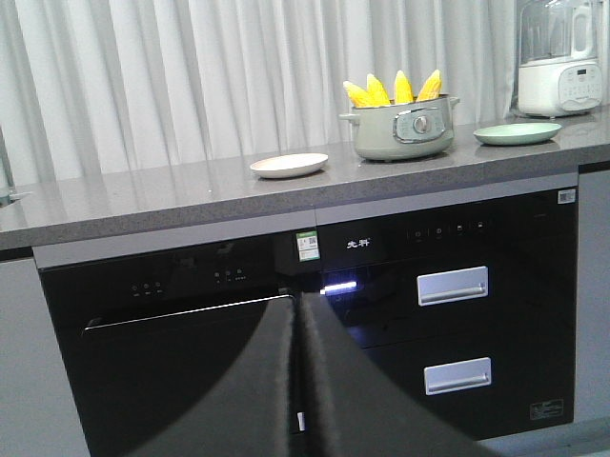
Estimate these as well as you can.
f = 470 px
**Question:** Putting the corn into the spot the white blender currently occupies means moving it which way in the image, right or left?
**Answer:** right

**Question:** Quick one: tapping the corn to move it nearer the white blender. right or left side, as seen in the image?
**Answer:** left

